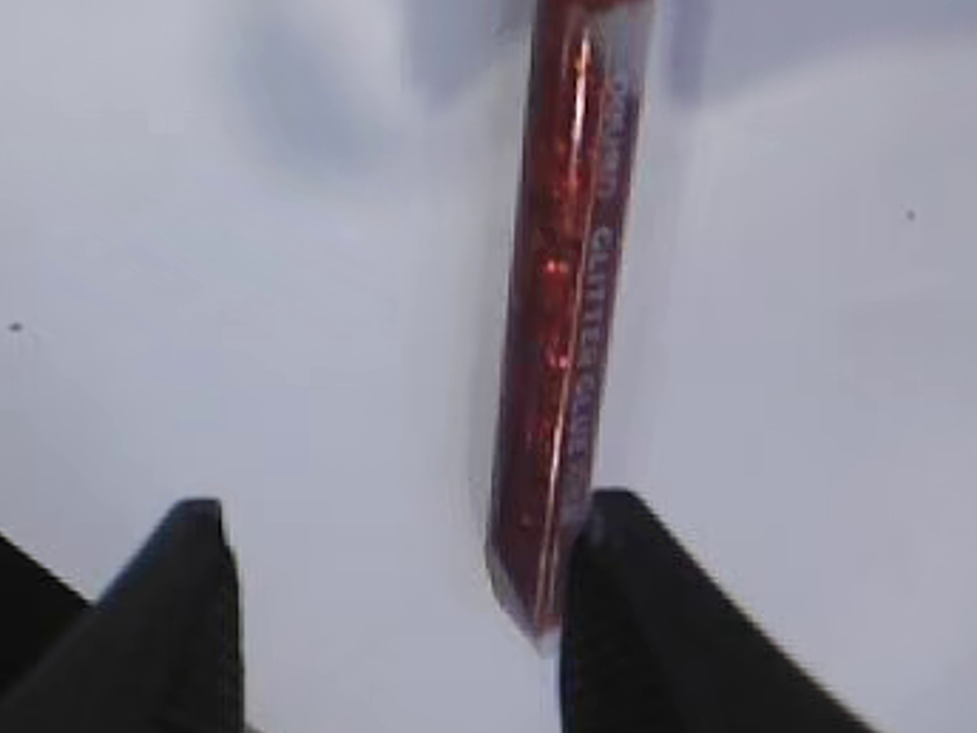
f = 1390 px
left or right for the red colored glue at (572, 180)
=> right
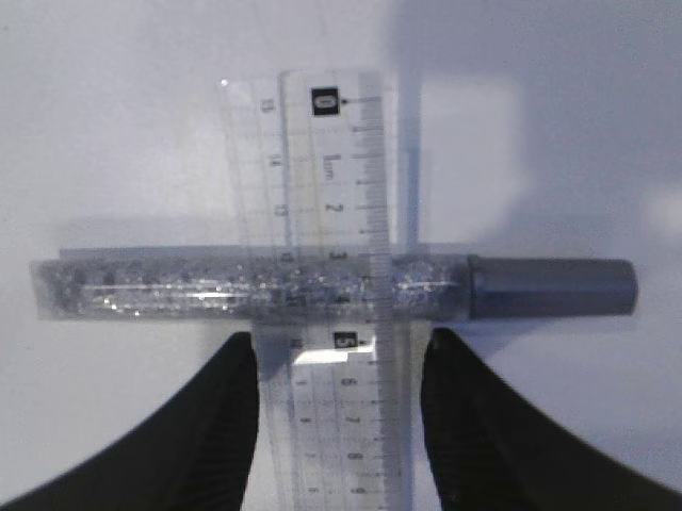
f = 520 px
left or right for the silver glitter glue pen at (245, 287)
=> left
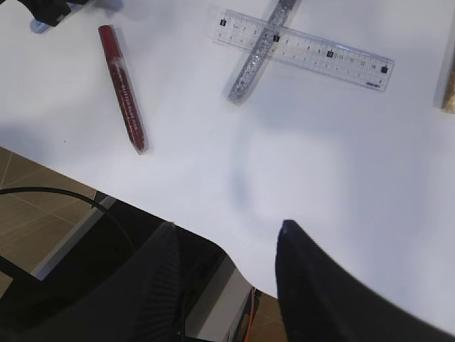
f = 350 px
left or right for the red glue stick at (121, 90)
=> left
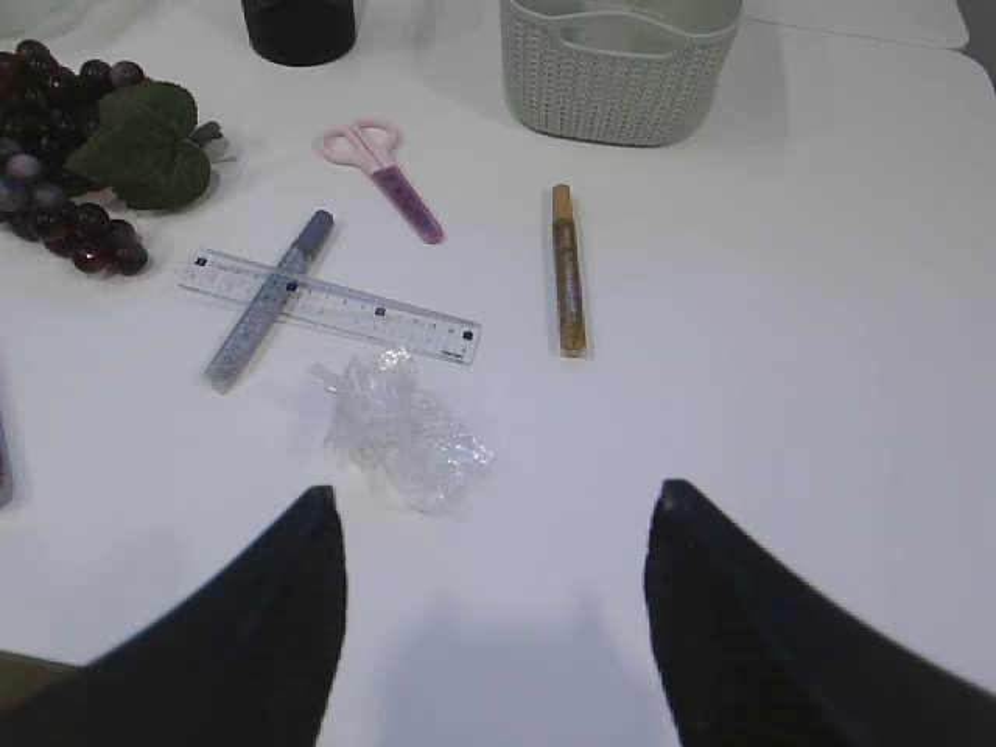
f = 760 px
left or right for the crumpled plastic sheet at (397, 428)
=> left
